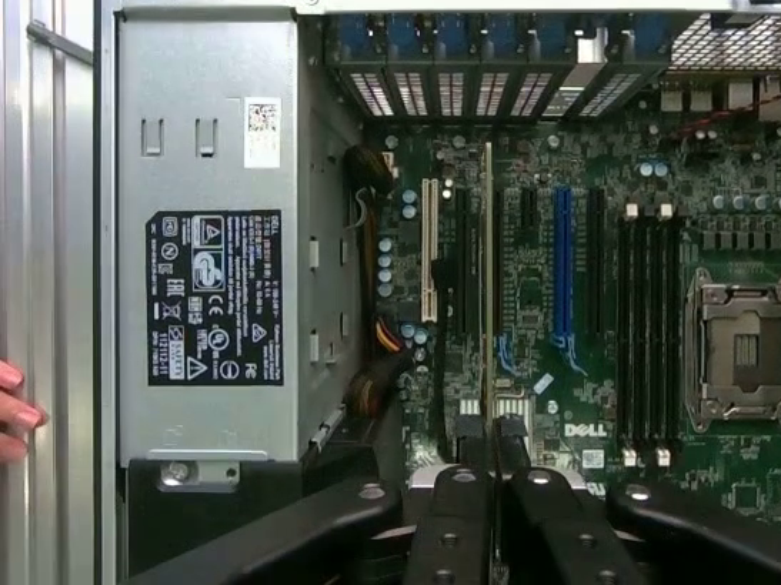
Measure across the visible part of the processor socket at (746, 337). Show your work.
Real span ≈ 8.3 cm
Edges: (746, 284), (746, 418)
Span in pixels = 418 - 284 = 134 px
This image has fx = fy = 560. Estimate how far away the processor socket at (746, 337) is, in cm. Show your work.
Distance = focal length × real span / span in pixels = 560 × 8.3 / 134 = 34.7 cm
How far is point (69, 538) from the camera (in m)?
0.37
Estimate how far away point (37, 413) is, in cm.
37.1
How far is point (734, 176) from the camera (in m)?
0.35
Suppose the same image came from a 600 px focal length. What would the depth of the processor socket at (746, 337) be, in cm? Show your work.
Distance = focal length × real span / span in pixels = 600 × 8.3 / 134 = 37.2 cm
